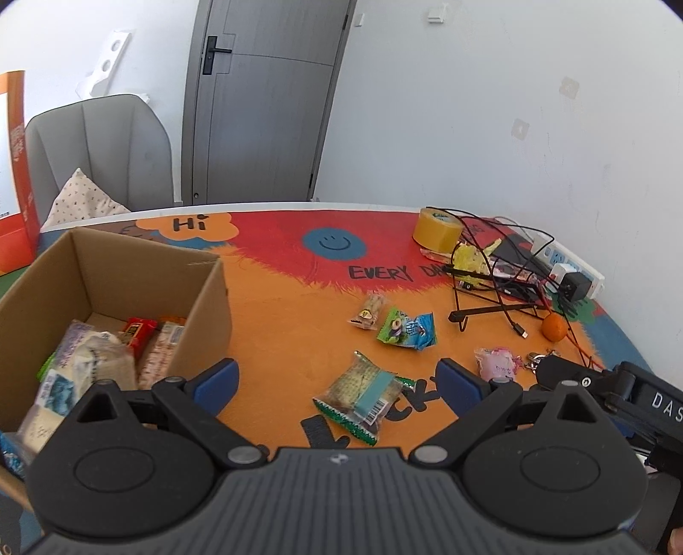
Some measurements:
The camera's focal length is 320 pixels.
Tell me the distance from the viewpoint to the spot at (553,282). about 0.455 metres
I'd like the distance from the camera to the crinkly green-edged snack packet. about 0.243 metres
